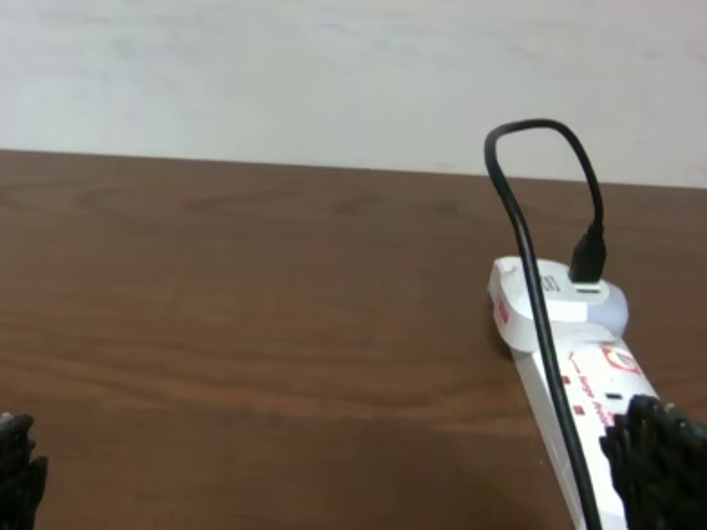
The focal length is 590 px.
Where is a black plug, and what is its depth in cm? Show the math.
Location: (588, 261)
Endpoints: (582, 282), (597, 225)
Span in pixels = √((597 − 582)² + (282 − 225)²) = 59 px
True span ≈ 3.4 cm
Depth = focal length × true span / span in pixels = 590 × 3.4 / 59 = 34.0 cm
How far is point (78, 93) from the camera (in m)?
0.59
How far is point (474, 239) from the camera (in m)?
0.49
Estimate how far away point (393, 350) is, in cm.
36.5
